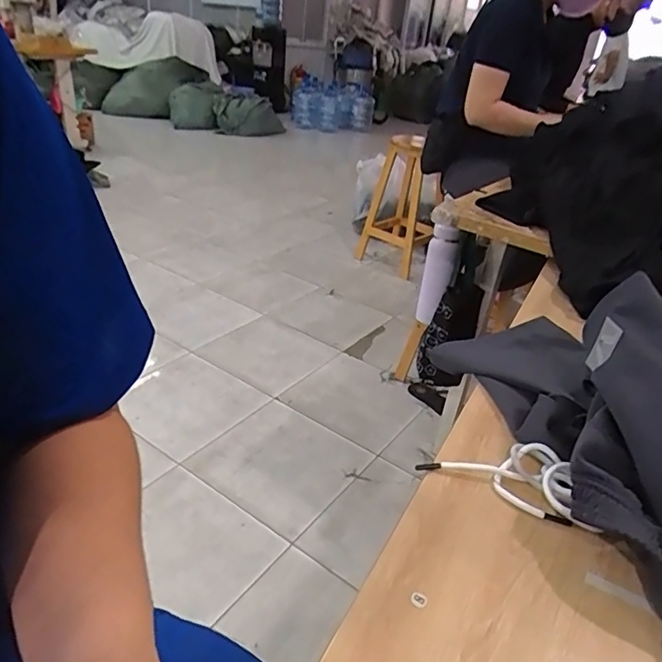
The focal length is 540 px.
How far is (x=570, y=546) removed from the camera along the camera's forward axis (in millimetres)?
439

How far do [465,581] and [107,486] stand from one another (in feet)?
0.877

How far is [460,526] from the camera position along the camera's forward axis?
1.462 ft

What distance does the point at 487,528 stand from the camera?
448 millimetres

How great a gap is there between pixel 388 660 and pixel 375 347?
1.775 m

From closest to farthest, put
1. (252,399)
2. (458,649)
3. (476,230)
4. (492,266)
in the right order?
(458,649), (476,230), (492,266), (252,399)

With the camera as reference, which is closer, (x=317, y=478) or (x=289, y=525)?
(x=289, y=525)

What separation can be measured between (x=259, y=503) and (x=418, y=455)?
19.98 inches

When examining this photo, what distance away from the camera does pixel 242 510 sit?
54.19 inches

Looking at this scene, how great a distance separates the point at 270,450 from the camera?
63.17 inches

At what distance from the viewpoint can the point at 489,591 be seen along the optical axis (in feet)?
1.293

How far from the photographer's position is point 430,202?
9.140ft

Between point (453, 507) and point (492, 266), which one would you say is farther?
point (492, 266)

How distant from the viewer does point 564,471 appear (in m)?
0.488

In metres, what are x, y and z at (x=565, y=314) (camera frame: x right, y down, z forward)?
(0.354, -0.025, 0.808)

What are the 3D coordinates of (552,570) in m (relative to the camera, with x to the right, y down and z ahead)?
(0.172, 0.186, 0.415)

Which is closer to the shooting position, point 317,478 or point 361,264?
point 317,478

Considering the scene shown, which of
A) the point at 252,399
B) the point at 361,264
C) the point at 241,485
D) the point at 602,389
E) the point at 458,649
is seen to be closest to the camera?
the point at 458,649

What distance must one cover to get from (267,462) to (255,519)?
226 millimetres

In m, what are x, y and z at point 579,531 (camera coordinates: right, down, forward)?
(0.210, 0.170, 0.454)

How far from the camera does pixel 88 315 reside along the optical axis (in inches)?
11.95

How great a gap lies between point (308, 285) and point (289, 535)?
147.3 cm

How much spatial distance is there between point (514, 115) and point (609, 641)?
1293 mm
